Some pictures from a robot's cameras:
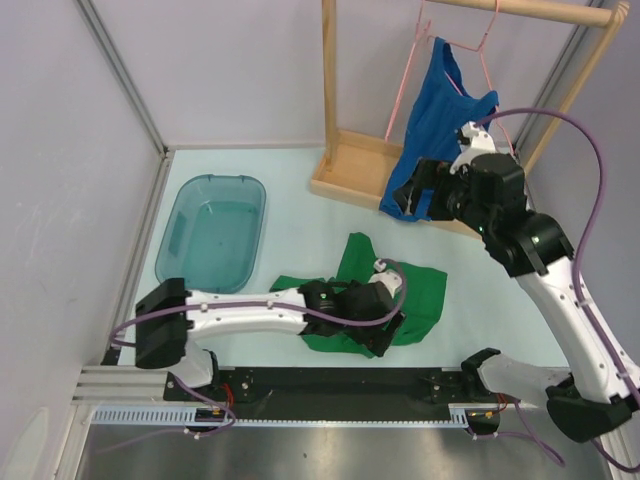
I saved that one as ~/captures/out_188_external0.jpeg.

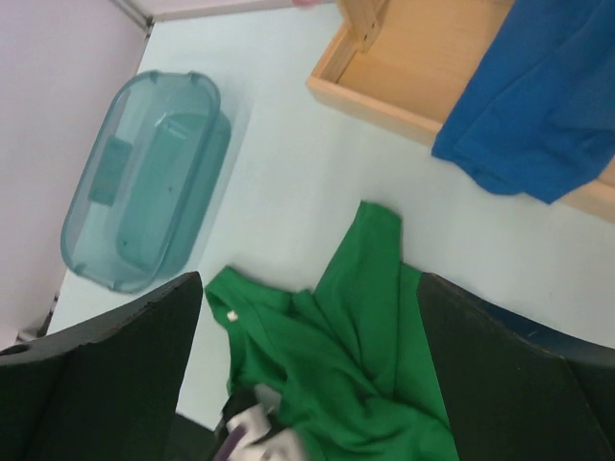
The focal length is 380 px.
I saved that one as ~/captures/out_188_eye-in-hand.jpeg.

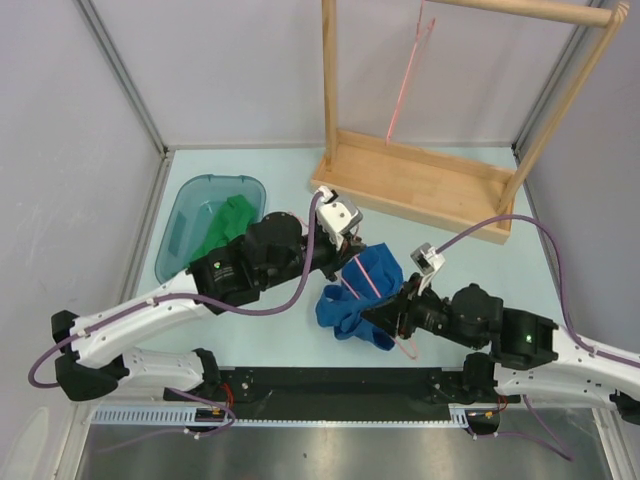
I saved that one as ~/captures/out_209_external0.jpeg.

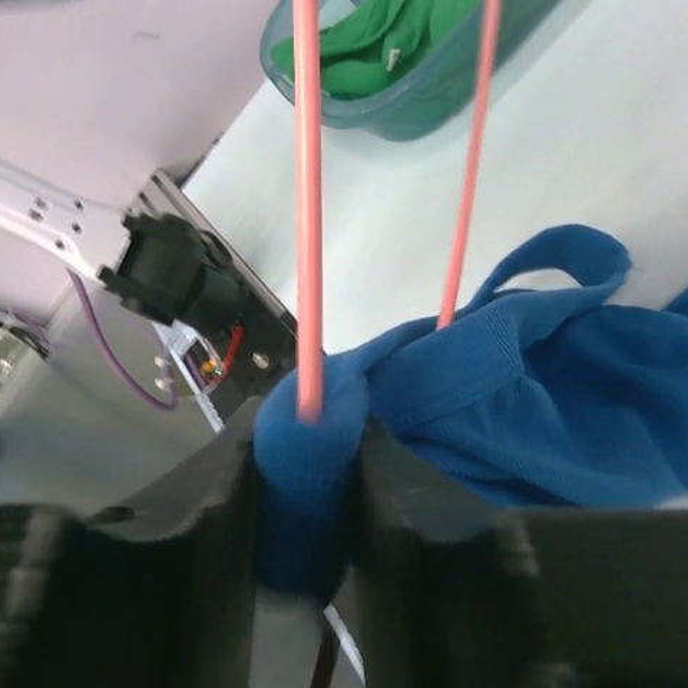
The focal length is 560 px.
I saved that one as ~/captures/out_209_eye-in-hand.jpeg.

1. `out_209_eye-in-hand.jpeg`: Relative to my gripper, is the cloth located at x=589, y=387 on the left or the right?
Hmm, right.
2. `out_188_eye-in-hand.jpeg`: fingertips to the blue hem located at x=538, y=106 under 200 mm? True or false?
False.
